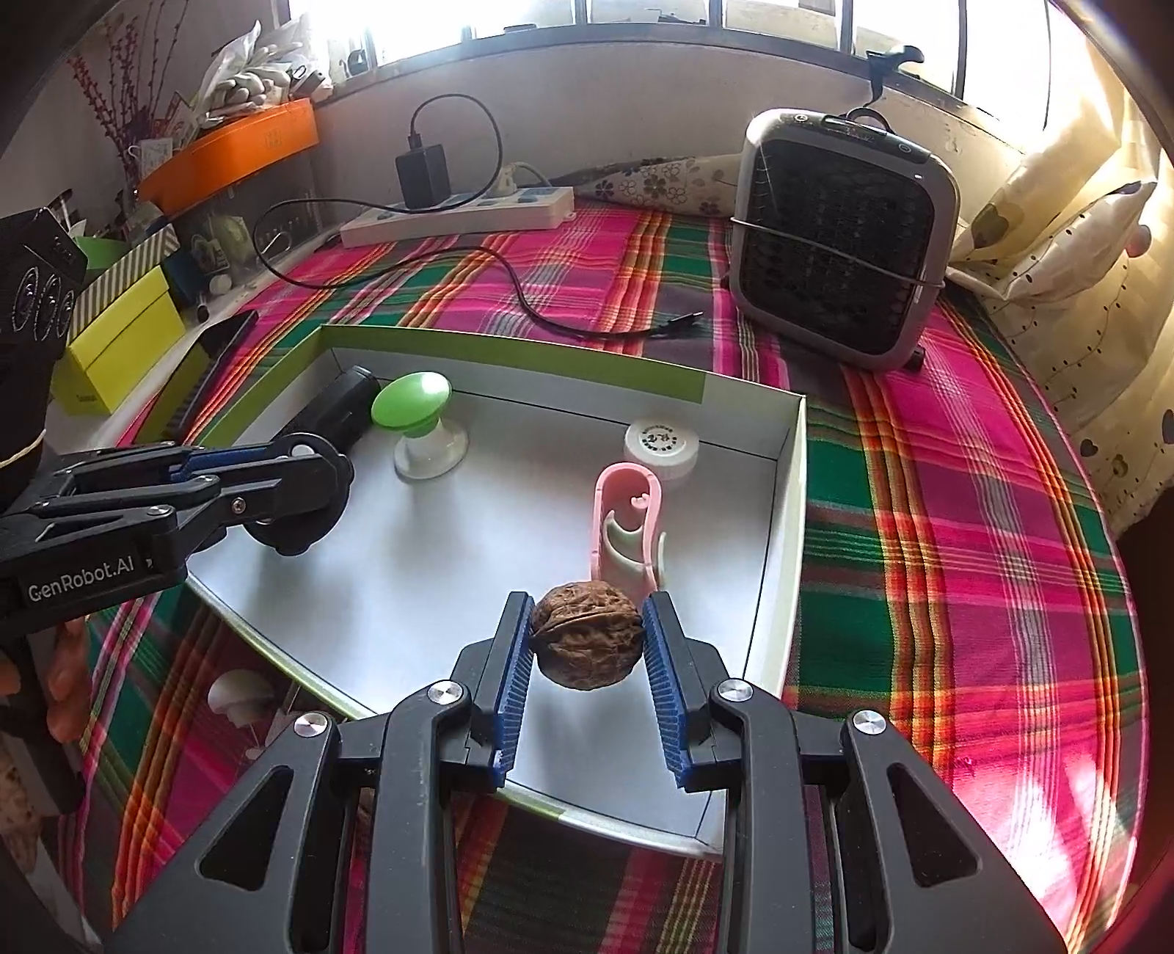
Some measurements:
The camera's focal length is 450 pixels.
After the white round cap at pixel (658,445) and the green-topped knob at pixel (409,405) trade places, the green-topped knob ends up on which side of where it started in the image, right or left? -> right
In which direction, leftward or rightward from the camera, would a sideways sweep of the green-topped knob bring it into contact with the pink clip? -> rightward
